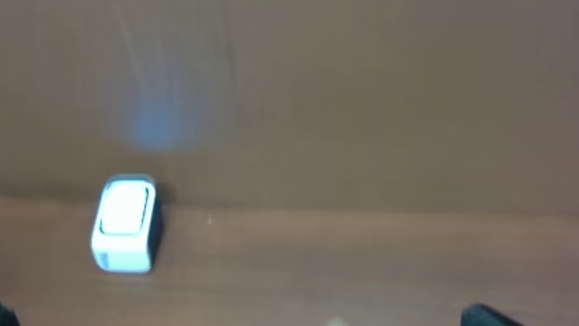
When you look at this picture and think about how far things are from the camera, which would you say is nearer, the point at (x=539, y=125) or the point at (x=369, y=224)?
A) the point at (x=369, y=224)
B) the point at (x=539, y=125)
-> B
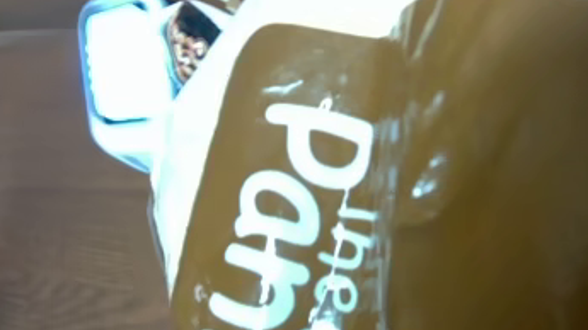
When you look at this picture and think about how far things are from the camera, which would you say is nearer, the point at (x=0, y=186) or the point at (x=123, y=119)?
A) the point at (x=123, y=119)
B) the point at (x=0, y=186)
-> A
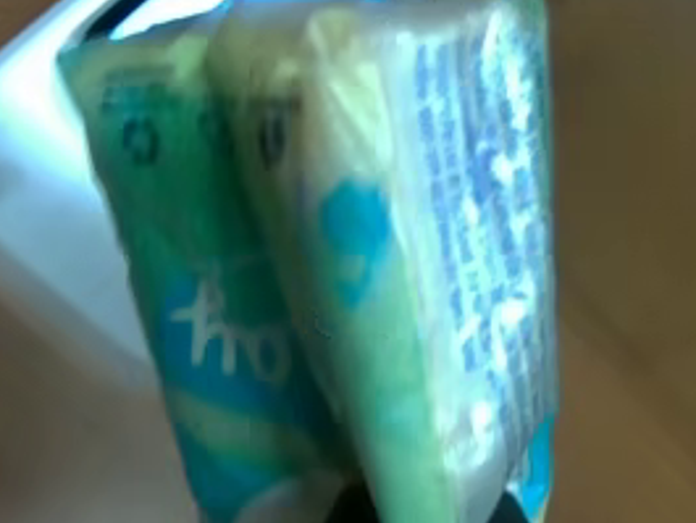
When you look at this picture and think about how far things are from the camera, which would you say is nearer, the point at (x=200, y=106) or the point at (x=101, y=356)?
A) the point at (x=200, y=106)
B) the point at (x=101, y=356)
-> A
